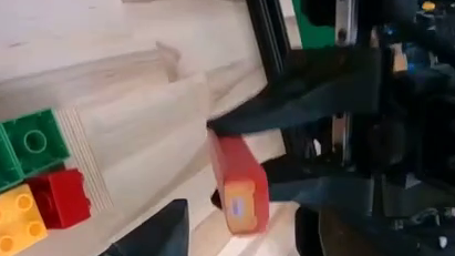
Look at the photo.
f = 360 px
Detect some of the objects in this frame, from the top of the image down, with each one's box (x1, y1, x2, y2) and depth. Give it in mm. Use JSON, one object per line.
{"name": "green toy brick", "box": [1, 110, 70, 177], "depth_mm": 202}
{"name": "red toy brick", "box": [27, 168, 91, 228], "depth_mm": 201}

